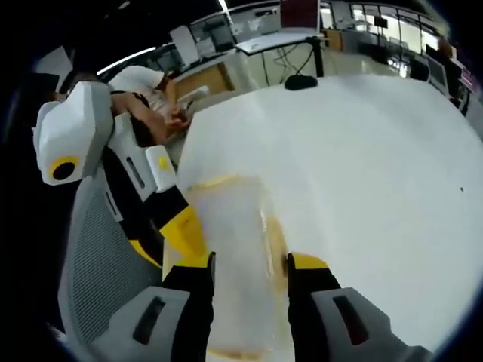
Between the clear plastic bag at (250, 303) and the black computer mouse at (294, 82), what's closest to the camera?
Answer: clear plastic bag
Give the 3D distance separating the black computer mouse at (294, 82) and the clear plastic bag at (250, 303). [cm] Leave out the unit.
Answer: 49.7
